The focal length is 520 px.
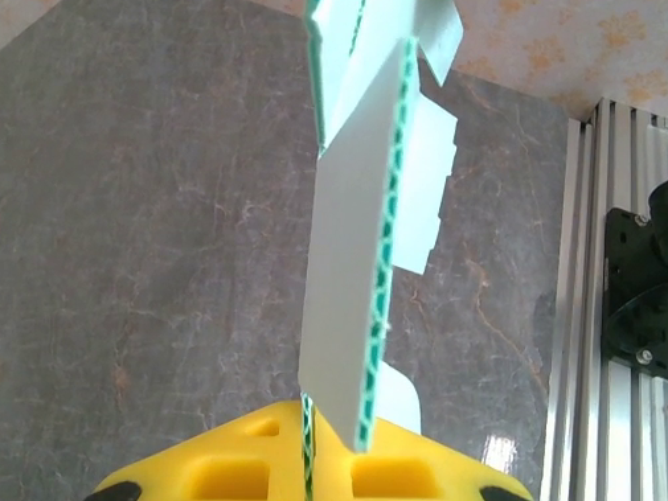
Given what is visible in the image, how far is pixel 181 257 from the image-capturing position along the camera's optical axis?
0.50 meters

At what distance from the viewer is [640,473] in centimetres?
46.7

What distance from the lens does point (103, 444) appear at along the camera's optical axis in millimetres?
395

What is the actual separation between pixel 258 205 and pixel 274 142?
9.6 centimetres

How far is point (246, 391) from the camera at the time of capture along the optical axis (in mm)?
439

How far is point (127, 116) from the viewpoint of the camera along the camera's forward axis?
1.904 feet

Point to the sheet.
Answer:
[355, 235]

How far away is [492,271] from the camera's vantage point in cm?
55.5

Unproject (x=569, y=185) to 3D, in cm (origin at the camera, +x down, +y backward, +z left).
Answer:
(-7.9, -64.9, -28.7)

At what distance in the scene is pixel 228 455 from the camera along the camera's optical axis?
2.79 inches

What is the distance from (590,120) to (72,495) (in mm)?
769

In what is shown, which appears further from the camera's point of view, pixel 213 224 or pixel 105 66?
pixel 105 66

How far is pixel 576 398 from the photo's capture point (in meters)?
0.49

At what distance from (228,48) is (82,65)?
185mm

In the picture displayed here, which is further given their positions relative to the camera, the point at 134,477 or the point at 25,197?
the point at 25,197

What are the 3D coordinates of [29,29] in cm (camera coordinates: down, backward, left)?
(-28.3, -63.2, 39.0)

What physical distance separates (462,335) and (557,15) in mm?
461

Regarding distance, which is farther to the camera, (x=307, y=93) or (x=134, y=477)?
(x=307, y=93)
